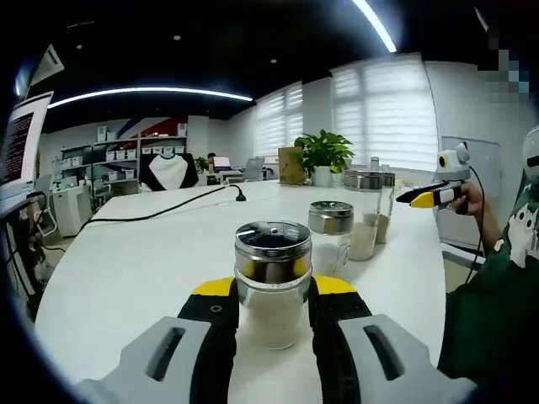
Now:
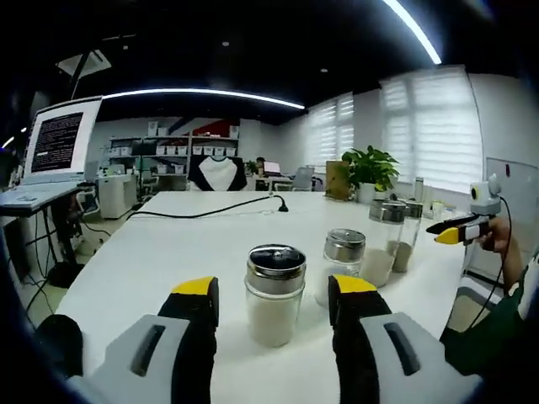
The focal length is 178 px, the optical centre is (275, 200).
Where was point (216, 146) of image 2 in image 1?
[164, 145]
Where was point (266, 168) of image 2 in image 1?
[216, 164]
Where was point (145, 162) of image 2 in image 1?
[96, 171]
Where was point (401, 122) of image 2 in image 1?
[352, 108]
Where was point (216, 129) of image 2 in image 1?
[164, 128]
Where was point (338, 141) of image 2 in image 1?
[287, 131]
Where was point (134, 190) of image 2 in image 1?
[88, 202]
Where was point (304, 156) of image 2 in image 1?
[252, 149]
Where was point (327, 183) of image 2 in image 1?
[280, 170]
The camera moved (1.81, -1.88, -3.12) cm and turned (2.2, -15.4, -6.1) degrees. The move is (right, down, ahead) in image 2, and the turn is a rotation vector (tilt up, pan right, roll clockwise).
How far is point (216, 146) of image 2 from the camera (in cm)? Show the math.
Same point in image 1: (164, 145)
Lens distortion: too large to triangulate
Depth ≈ 468.2 cm
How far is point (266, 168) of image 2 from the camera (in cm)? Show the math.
Same point in image 1: (216, 164)
Lens distortion: small
Without the rotation = (216, 164) rotated by (-2.2, 15.4, 6.1) degrees = (270, 169)
Disparity in x = 270 − 266 = 4 px, too small to triangulate
Depth ≈ 346.2 cm
